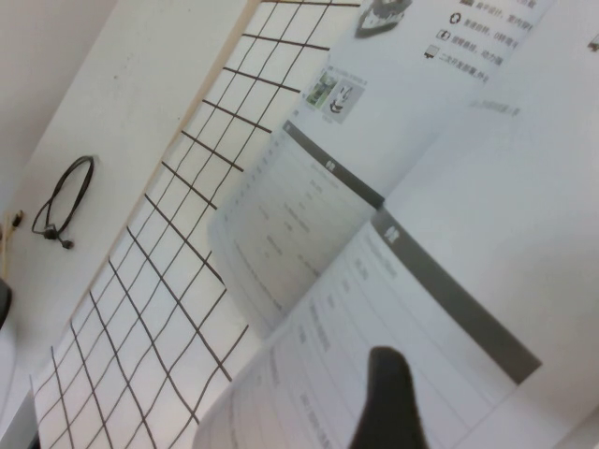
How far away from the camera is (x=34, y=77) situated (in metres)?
1.109

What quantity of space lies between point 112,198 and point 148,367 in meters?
0.299

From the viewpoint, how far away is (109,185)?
74.4 cm

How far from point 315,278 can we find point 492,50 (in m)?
0.161

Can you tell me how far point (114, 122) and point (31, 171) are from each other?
37.7 cm

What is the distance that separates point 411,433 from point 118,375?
0.484 metres

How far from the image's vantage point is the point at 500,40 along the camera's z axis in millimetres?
303

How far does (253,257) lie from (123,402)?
194 millimetres

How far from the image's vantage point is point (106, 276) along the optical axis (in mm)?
637

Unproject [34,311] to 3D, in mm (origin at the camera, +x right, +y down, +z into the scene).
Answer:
(-358, 102, 778)

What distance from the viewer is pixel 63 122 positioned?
1.076 m

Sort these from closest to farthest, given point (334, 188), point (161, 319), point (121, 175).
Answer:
point (334, 188) < point (161, 319) < point (121, 175)

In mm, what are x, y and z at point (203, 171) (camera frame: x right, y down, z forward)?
(-92, -64, 559)

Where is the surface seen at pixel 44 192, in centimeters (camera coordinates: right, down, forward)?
(-43.2, -7.6, 97.7)

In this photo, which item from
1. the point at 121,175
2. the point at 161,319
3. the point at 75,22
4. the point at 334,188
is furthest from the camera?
the point at 75,22

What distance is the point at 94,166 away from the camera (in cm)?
82.3

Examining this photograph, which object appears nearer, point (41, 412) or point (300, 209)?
point (300, 209)

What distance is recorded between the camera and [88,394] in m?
0.555

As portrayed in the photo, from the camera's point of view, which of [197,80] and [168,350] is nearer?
[168,350]

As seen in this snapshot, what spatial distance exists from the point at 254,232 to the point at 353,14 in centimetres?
19.5

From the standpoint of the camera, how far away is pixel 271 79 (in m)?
0.524

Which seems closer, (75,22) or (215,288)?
(215,288)

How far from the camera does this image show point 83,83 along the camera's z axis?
42.01 inches
